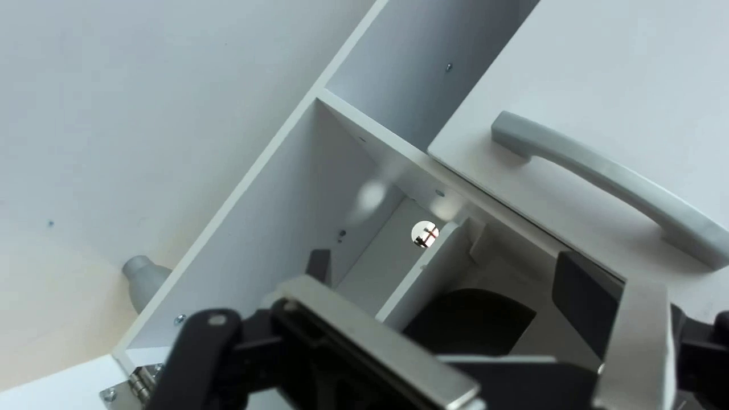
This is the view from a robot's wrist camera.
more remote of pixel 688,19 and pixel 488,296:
pixel 488,296
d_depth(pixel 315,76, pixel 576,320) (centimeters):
26.0
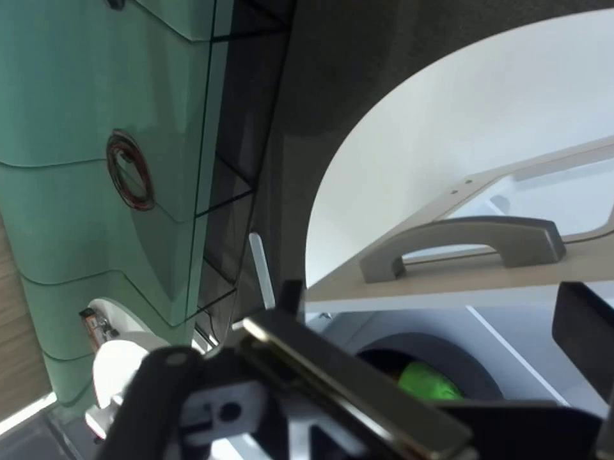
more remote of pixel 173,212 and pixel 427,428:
pixel 173,212
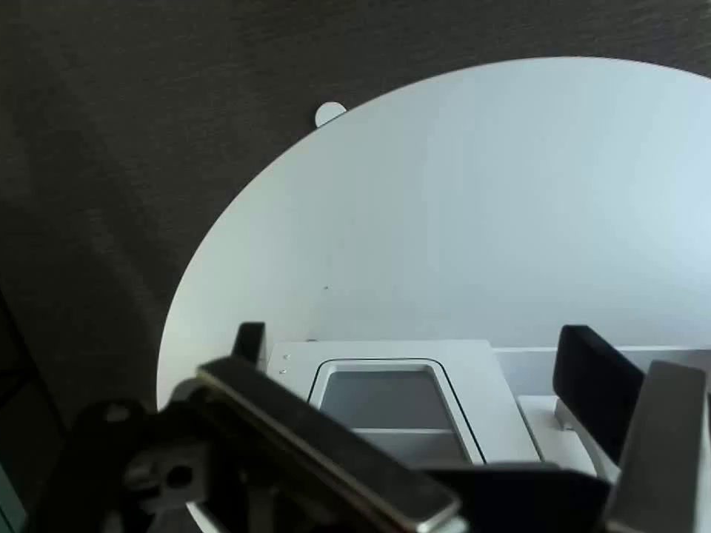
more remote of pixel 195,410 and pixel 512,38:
pixel 512,38
